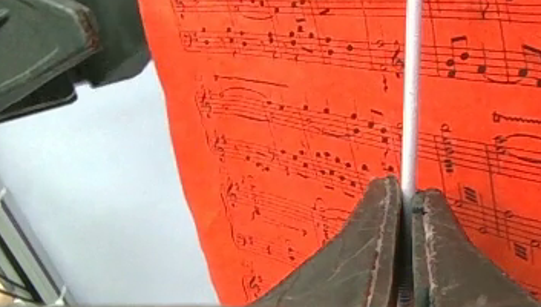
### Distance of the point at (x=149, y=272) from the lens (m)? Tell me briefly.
Approximately 0.794 metres.

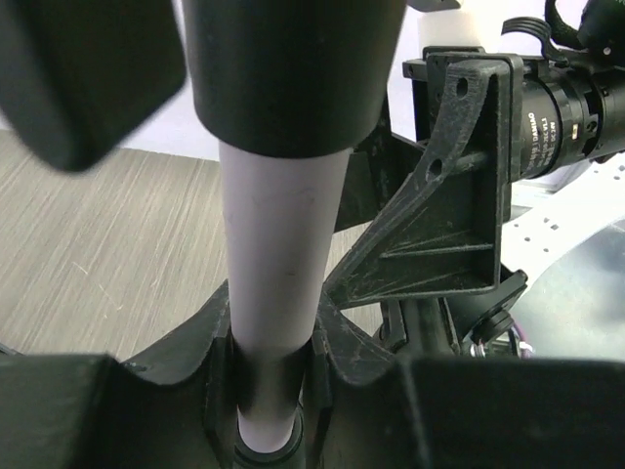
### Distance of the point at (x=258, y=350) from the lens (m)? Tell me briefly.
Approximately 0.090 metres.

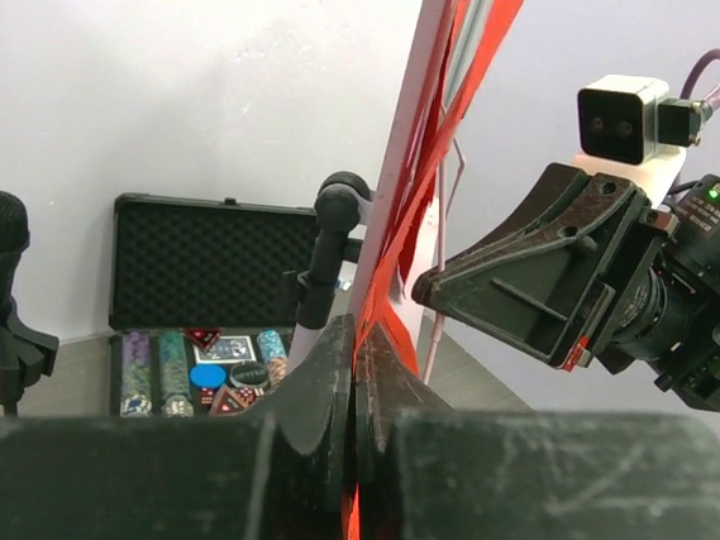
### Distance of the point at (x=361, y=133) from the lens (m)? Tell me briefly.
Approximately 1.039 metres.

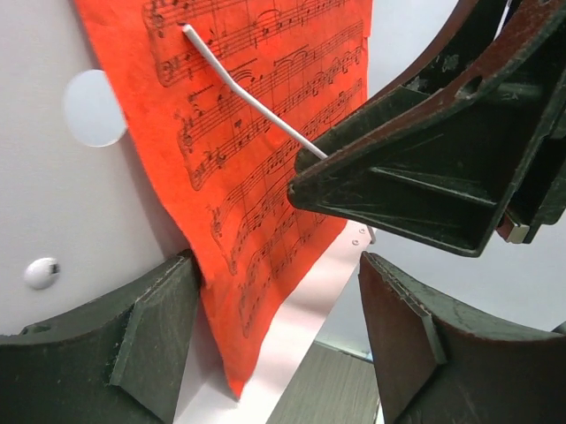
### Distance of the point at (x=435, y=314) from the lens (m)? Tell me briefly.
Approximately 0.084 metres.

